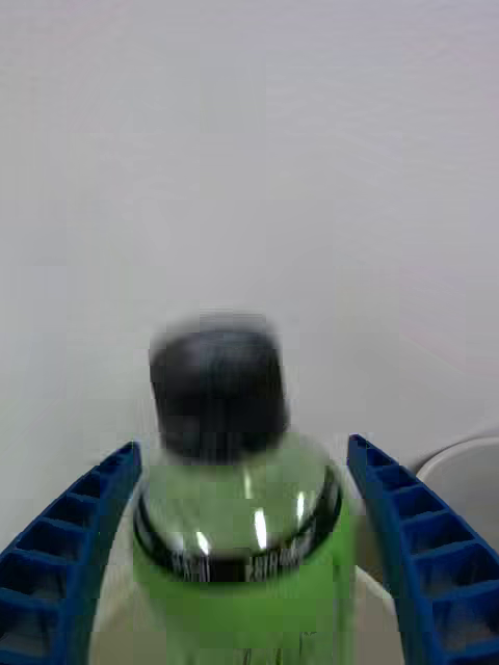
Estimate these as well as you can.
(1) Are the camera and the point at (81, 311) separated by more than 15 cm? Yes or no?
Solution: Yes.
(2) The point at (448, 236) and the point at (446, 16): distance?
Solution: ~11.9 cm
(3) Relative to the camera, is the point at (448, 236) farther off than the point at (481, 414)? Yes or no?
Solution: No.
